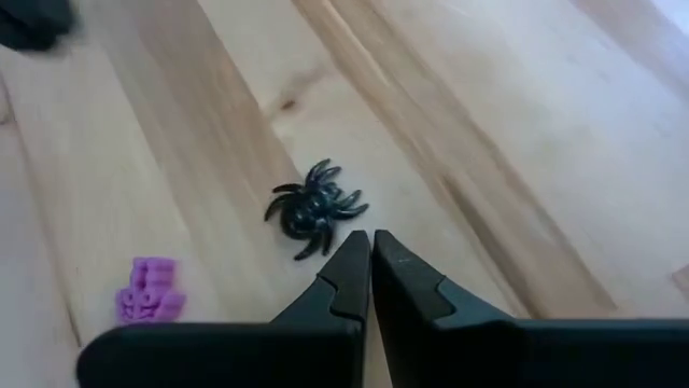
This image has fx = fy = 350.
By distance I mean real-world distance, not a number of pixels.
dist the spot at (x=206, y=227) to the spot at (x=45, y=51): 6.4 centimetres.
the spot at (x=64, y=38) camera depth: 7.5 centimetres.
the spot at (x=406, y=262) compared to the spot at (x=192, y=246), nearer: The spot at (x=406, y=262).
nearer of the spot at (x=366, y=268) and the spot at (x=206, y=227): The spot at (x=366, y=268).
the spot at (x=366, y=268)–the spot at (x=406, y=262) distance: 1.0 centimetres.
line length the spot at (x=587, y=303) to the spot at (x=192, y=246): 12.3 centimetres.
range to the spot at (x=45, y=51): 7.5 centimetres.
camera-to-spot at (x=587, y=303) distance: 9.9 centimetres.
